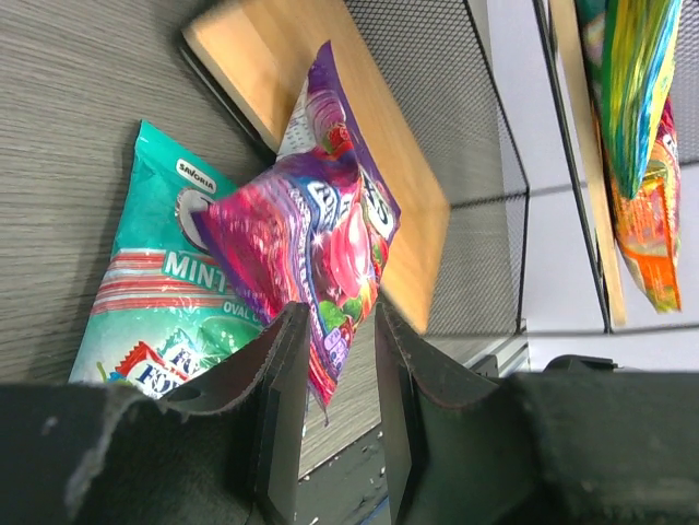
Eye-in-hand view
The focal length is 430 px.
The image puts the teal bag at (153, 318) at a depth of 0.166 m.
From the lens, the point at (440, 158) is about 0.481 m away.
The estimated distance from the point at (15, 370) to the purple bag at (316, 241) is 0.123 m.
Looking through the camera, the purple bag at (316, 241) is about 0.199 m away.
